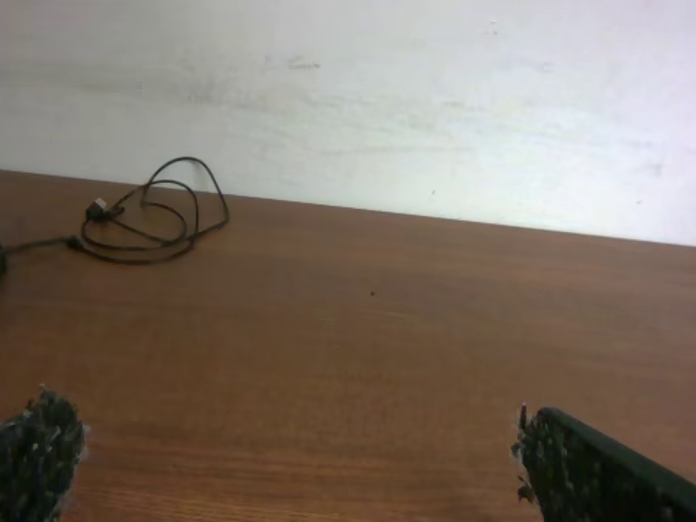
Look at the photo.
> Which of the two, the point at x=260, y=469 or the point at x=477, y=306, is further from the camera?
The farther one is the point at x=477, y=306.
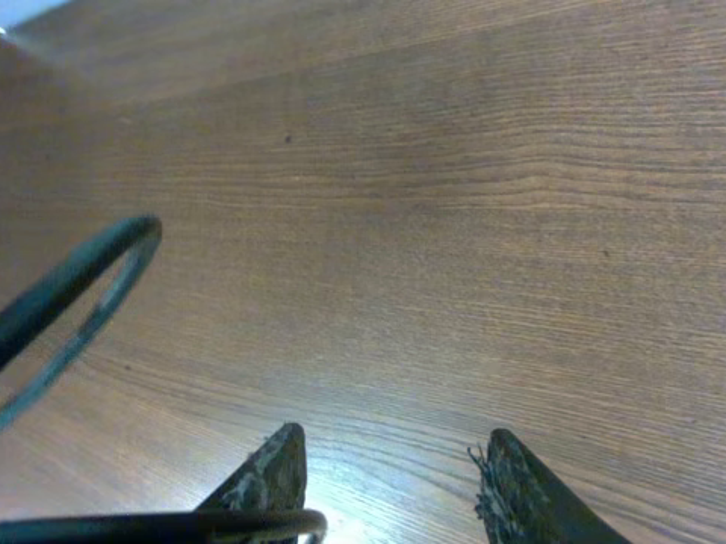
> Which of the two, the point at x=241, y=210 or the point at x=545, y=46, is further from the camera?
The farther one is the point at x=241, y=210.
